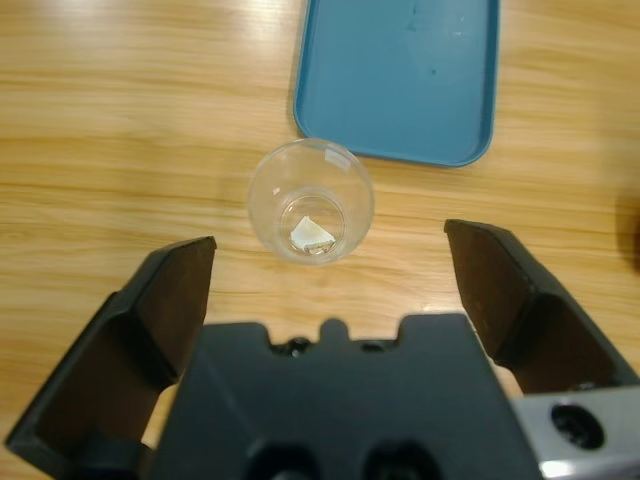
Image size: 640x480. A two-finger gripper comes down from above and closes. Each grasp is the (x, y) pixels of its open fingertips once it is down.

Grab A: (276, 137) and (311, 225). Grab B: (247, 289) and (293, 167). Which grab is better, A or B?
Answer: A

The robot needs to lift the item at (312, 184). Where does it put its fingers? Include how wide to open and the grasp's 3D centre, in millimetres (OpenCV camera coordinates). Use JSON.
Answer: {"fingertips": [[240, 210], [365, 163]], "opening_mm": 89, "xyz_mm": [-15, -48, 196]}

